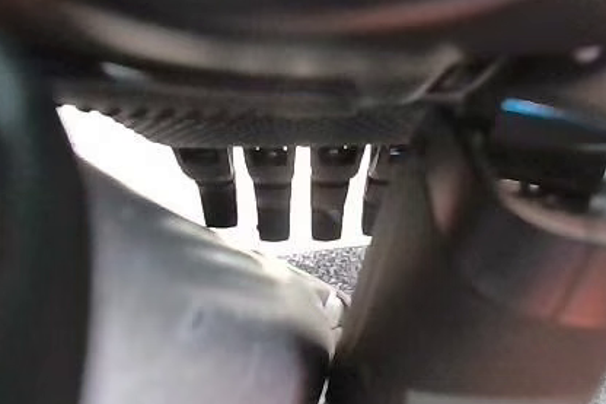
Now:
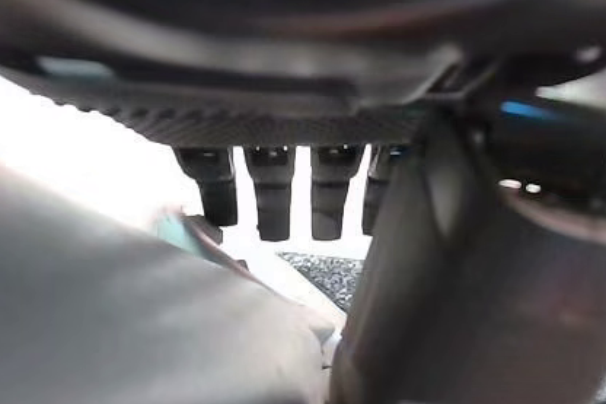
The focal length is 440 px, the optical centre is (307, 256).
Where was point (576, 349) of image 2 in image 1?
on the gripper
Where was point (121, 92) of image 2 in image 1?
on the gripper
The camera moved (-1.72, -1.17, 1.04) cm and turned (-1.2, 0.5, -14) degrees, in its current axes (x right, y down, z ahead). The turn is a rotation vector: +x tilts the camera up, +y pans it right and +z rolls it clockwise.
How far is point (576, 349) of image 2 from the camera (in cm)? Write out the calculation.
In image 1: it moves with the camera, so can't triangulate
Depth: about 6.6 cm
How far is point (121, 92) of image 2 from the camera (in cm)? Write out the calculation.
In image 1: it moves with the camera, so can't triangulate
Depth: about 5.9 cm
